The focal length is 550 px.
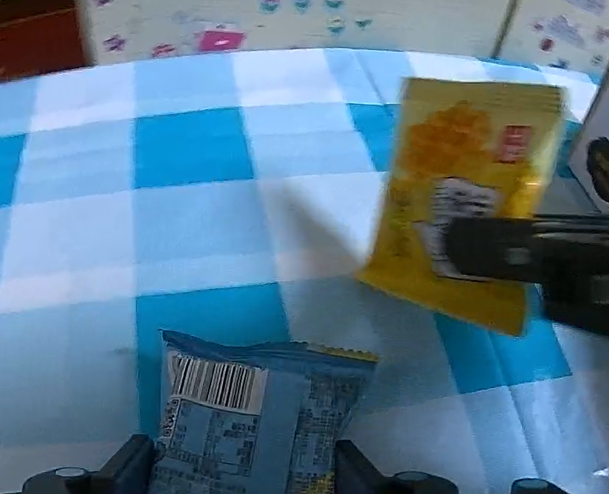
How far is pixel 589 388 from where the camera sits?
19.0cm

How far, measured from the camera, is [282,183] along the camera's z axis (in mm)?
236

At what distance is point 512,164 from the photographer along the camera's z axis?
0.539 feet

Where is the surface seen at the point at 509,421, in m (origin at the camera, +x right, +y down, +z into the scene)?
(0.073, 0.059, 0.177)

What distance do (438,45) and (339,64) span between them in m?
0.077

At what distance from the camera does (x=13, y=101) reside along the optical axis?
25.8 centimetres

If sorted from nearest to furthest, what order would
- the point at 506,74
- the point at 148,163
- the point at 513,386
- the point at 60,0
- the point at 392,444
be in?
the point at 392,444
the point at 513,386
the point at 148,163
the point at 506,74
the point at 60,0

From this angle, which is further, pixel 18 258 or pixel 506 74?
pixel 506 74

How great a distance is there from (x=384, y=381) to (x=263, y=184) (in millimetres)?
100

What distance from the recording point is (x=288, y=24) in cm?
29.9

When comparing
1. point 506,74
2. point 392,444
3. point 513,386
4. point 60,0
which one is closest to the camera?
point 392,444

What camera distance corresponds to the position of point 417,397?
0.179 m

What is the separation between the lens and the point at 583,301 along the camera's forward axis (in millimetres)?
91

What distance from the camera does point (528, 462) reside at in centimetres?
16.7

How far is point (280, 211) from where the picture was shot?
0.225 meters

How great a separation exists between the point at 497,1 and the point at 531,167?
0.698 feet

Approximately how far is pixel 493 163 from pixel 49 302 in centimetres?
16.1

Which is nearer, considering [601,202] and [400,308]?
[400,308]

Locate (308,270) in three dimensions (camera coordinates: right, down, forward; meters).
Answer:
(0.001, 0.009, 0.207)

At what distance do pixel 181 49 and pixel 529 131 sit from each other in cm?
20.5

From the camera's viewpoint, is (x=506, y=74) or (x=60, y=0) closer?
(x=506, y=74)

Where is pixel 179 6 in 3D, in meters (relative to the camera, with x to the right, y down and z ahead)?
(-0.063, -0.132, 0.272)

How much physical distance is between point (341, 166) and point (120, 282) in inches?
4.39
